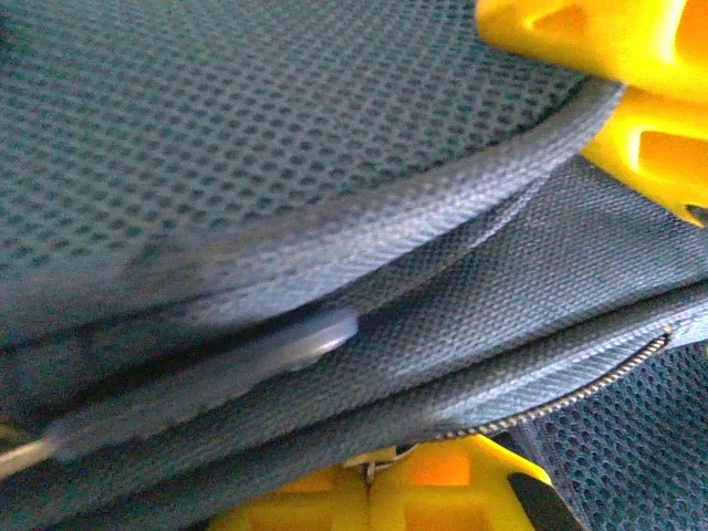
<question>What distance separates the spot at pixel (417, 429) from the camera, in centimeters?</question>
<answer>around 6.0 centimeters</answer>
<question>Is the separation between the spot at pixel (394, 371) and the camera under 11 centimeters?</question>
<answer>yes</answer>
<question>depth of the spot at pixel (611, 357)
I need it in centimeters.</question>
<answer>around 7.4 centimeters</answer>
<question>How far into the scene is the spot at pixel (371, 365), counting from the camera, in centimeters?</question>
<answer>around 6.2 centimeters</answer>
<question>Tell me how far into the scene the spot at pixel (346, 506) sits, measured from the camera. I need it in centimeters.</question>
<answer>around 5.6 centimeters</answer>
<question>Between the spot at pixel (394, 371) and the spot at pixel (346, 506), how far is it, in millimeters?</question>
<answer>around 18 millimeters</answer>
